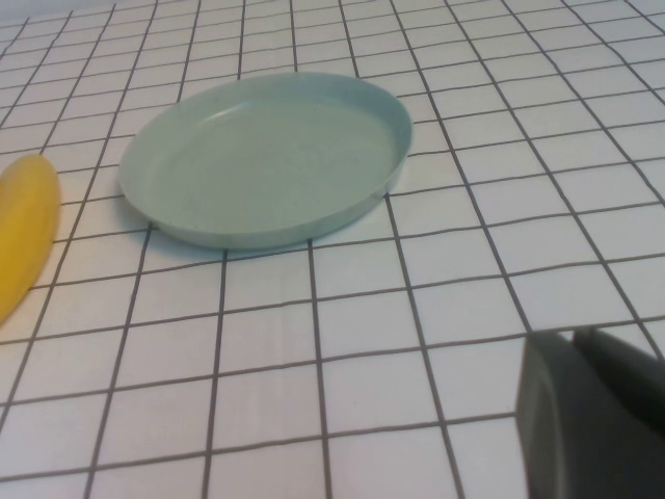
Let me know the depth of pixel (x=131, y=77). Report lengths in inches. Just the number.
21.9
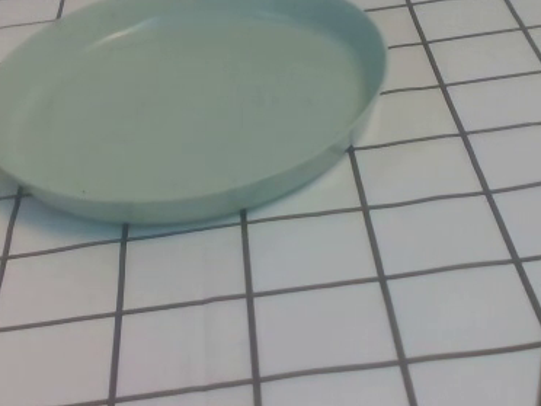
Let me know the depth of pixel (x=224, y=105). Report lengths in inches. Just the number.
16.3
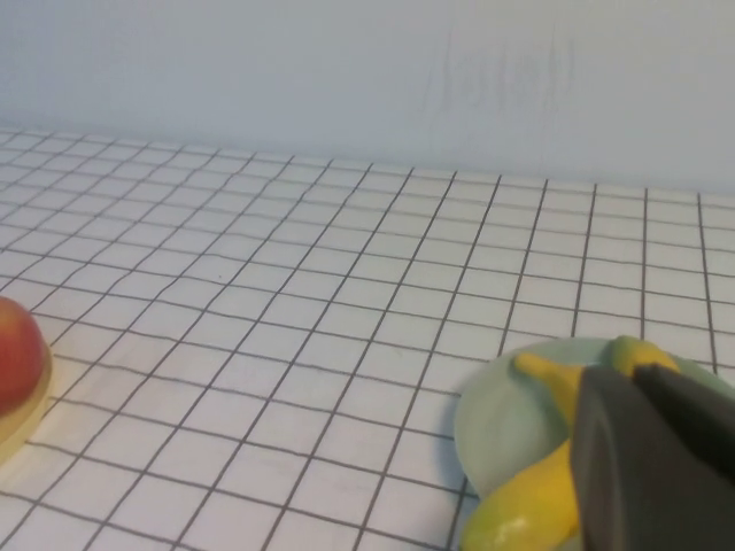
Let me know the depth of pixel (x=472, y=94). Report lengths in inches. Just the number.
28.3
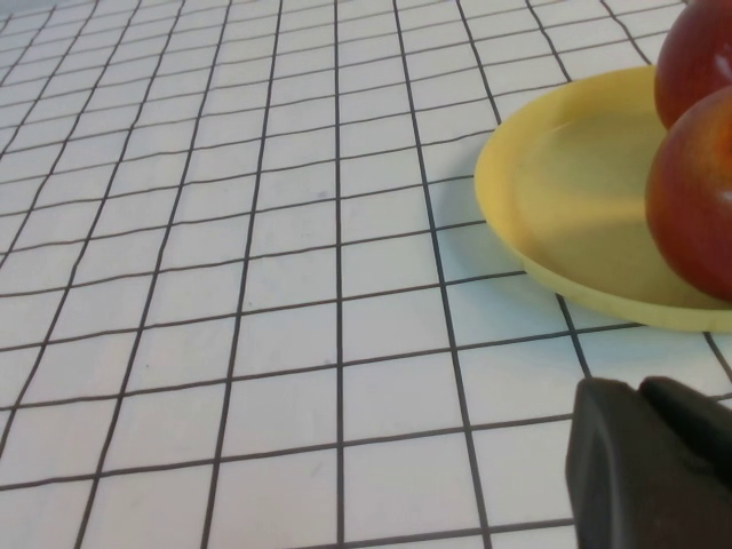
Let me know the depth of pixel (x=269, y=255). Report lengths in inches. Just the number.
14.3
